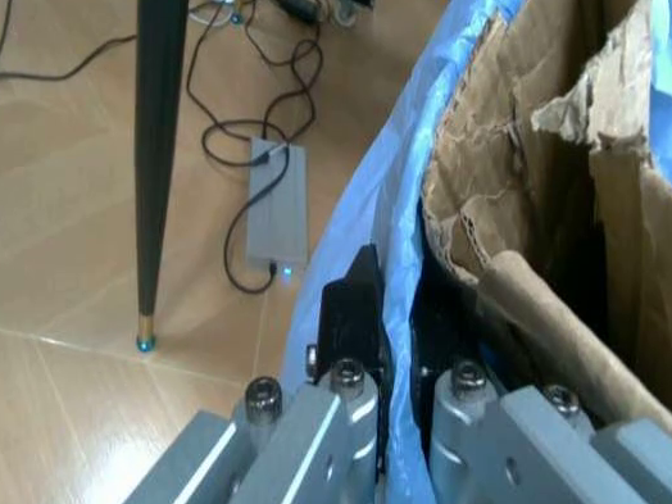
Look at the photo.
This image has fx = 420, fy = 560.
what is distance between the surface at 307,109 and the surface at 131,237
21.0 inches
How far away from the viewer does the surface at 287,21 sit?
51.4 inches
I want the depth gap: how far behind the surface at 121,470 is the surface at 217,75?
16.7 inches
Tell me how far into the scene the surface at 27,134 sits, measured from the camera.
36.3 inches
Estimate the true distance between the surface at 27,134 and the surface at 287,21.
28.7 inches
